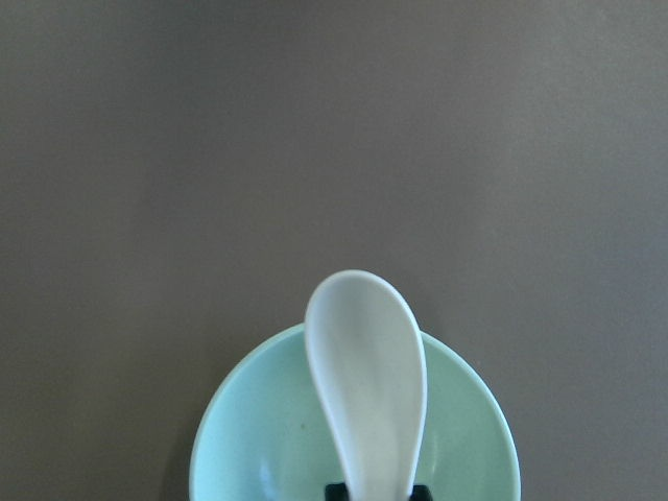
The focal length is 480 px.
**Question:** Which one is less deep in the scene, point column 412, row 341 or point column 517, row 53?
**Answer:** Point column 412, row 341

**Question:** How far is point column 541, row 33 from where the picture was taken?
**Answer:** 26.6 centimeters

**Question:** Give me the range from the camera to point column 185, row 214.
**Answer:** 26.4 centimeters

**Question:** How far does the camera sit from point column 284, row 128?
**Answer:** 26.7 centimeters

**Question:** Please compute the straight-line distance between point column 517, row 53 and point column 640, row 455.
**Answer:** 21.9 centimeters

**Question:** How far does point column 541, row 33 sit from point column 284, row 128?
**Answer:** 15.1 centimeters

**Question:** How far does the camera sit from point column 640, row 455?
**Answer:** 24.0 centimeters

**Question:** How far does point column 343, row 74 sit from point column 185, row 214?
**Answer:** 11.7 centimeters

